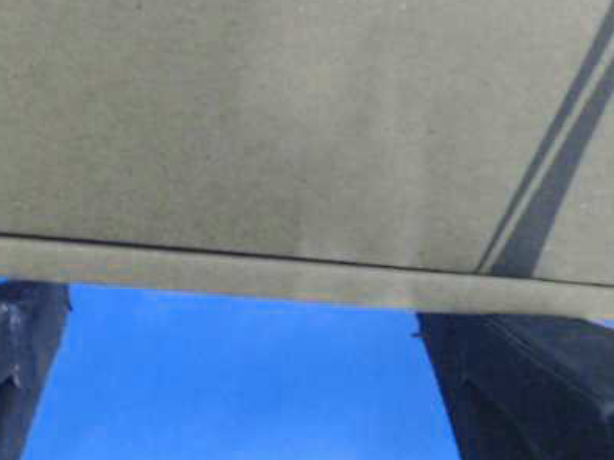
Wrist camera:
more distant: the surface at (558, 303) or the surface at (543, 383)	the surface at (558, 303)
the surface at (16, 330) depth (from camera)	13.6 cm
the surface at (445, 325) distance from viewpoint	14.5 cm
